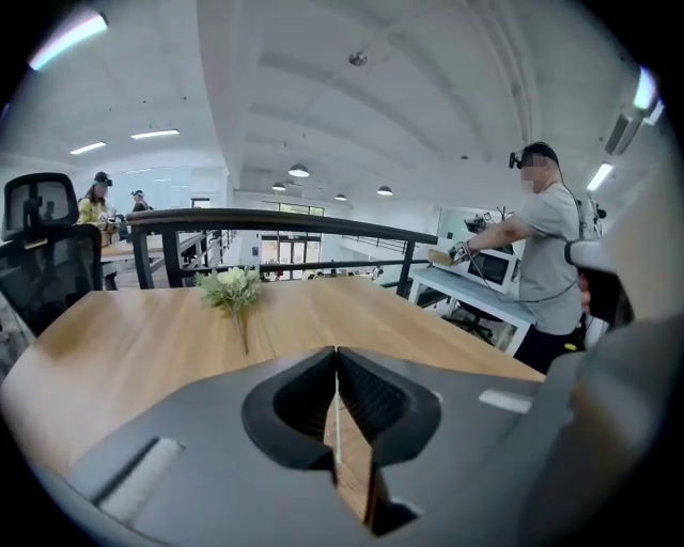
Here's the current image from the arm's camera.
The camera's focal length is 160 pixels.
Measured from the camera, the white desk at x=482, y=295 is 80.9 cm away.
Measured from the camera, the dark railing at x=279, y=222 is 63.8 cm away.
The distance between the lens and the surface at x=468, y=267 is 104.7 cm.
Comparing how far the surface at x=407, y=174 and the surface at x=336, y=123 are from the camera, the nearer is the surface at x=336, y=123.
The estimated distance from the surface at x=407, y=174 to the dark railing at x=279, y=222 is 758.7 cm.
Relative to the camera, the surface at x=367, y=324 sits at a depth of 41.8 cm.
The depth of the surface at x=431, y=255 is 97.5 cm.
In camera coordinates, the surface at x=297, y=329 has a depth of 36.5 cm.
